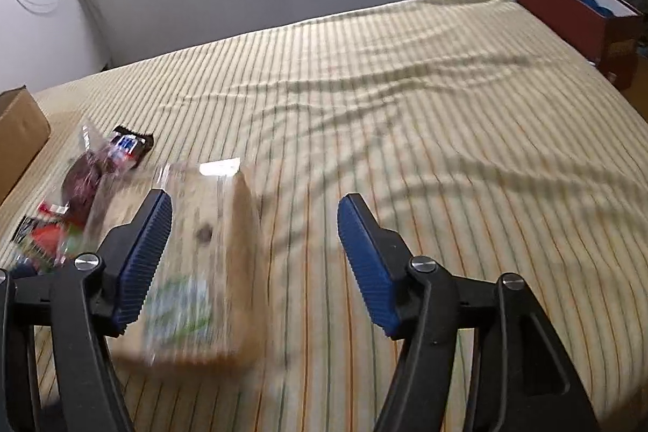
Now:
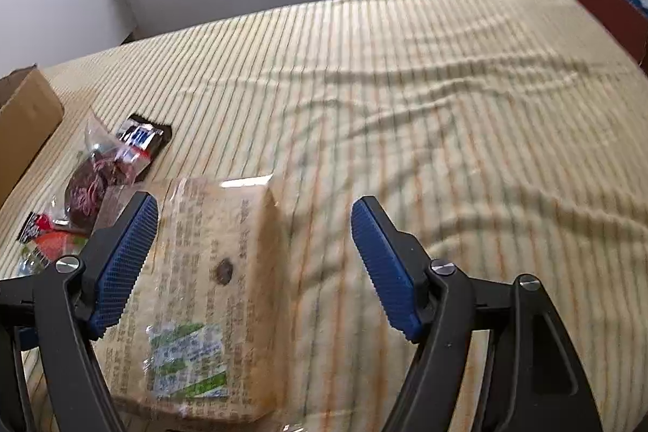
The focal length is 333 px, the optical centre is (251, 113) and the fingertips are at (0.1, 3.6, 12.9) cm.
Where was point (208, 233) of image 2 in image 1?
[190, 204]
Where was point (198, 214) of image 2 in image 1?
[182, 189]
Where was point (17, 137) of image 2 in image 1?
[9, 151]
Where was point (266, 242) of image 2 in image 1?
[240, 211]
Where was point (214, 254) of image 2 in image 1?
[196, 219]
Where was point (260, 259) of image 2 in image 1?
[234, 223]
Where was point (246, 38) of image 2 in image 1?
[217, 60]
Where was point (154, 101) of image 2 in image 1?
[135, 116]
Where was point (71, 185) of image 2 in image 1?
[69, 177]
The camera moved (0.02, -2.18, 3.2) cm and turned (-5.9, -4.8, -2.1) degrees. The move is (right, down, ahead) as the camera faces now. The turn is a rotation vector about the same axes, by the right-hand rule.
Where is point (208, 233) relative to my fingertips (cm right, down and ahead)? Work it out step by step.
Match in image 1: (190, 204)
Lens distortion: small
Without the rotation = (190, 204) rotated by (5.9, 4.8, 2.1) degrees = (217, 165)
Shift in y = 165 - 233 = -68 px
Pixels from centre = 165 - 113 = 52 px
Depth = (focal length × move down - pixels from centre × move ahead) / shift = (333 × (-2.18) - 52 × 3.2) / (-68) = (-725.94 - 166.4) / (-68) = -892.34 / (-68) = 13.1 cm
Right of the camera ≈ -1.8 cm
Down from the camera ≈ 5.0 cm
From the fingertips = (right, down, depth) - fingertips = (-1.8, 5.0, 13.1) - (0.1, 3.6, 12.9) = (-1.9, 1.4, 0.2) cm
Between the fingers? maybe
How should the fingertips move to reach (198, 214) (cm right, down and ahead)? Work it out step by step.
Match in image 1: (182, 189)
Lens distortion: small
Without the rotation = (182, 189) rotated by (5.9, 4.8, 2.1) degrees = (210, 151)
Shift in y = 151 - 214 = -63 px
Pixels from centre = 151 - 113 = 38 px
Depth = (focal length × move down - pixels from centre × move ahead) / shift = (333 × (-2.18) - 38 × 3.2) / (-63) = (-725.94 - 121.6) / (-63) = -847.54 / (-63) = 13.5 cm
Right of the camera ≈ -2.3 cm
Down from the camera ≈ 4.3 cm
From the fingertips = (right, down, depth) - fingertips = (-2.3, 4.3, 13.5) - (0.1, 3.6, 12.9) = (-2.4, 0.7, 0.6) cm
Between the fingers? maybe
